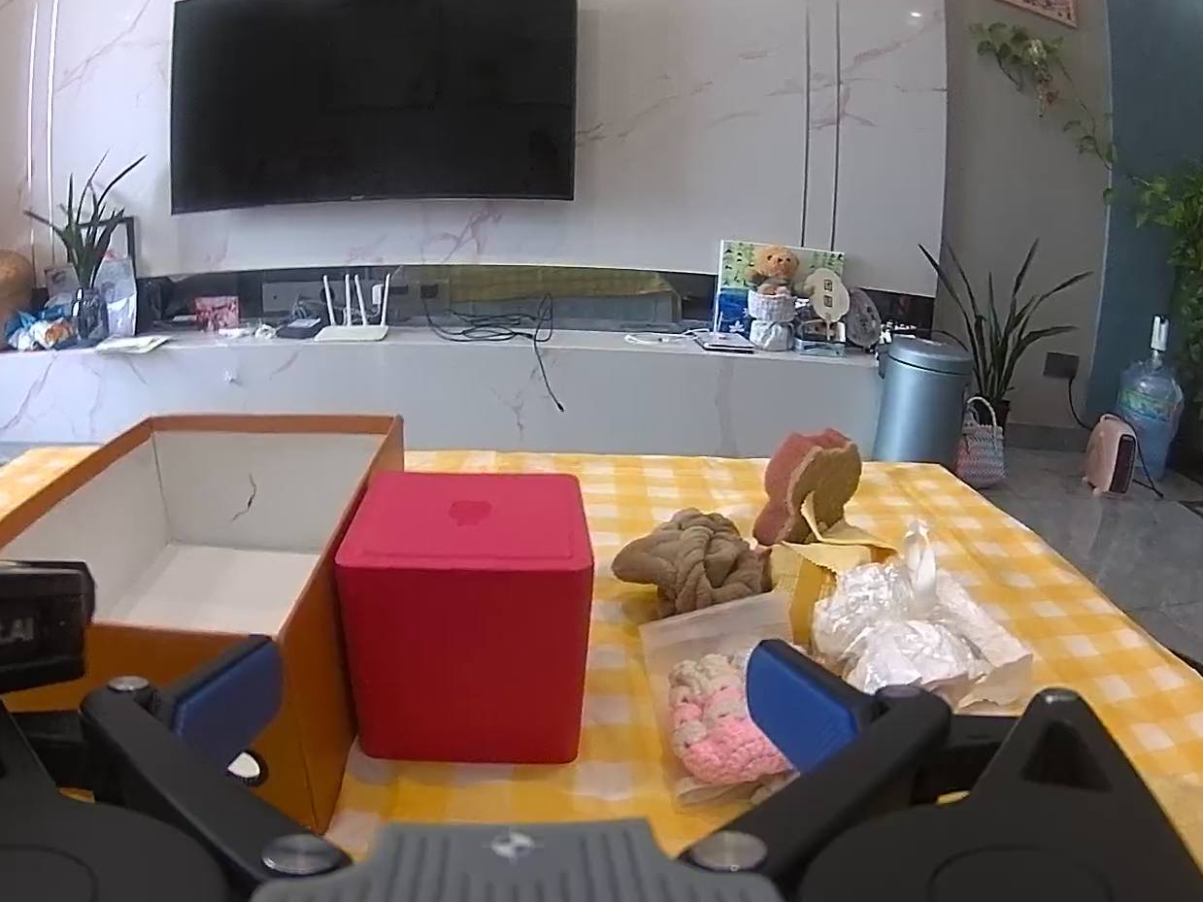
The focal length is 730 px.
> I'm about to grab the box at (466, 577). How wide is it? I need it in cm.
10.6
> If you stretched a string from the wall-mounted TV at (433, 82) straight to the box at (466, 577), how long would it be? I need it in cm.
174.0
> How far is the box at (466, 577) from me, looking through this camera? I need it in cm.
29.7
